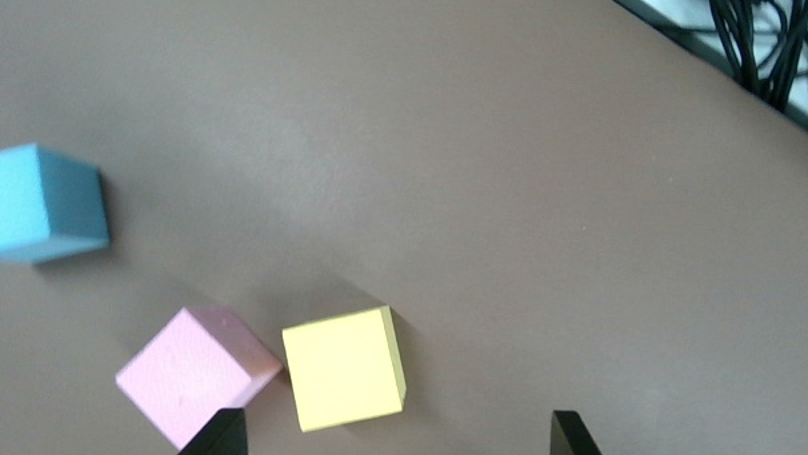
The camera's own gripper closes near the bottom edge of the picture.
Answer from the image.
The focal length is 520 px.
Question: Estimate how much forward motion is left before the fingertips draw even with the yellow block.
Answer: Something like 13.8 centimetres.

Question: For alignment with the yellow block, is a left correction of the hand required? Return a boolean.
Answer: true

